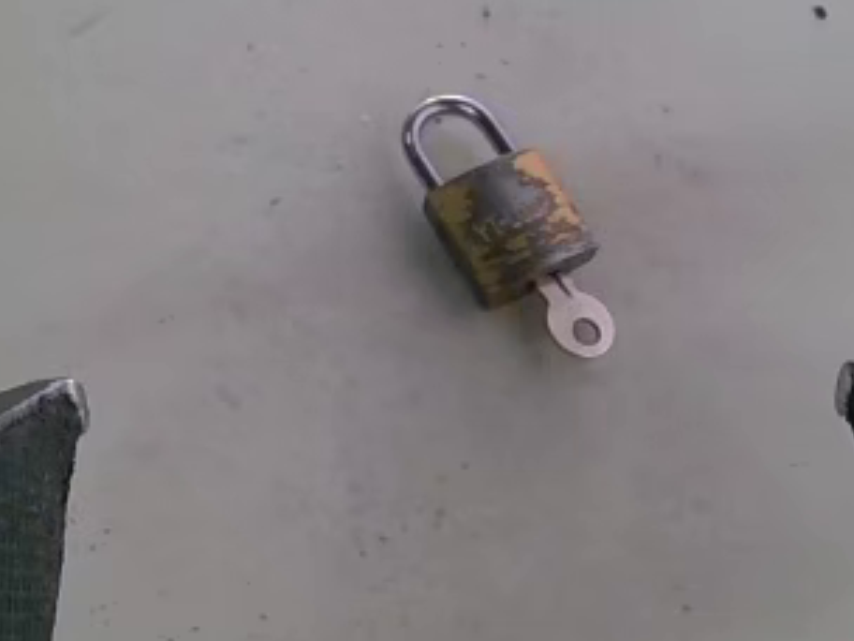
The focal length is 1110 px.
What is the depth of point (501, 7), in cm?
23.4
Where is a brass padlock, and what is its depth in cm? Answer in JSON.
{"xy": [515, 237], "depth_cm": 20.1}
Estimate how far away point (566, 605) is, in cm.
18.4
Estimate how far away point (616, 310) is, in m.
0.208
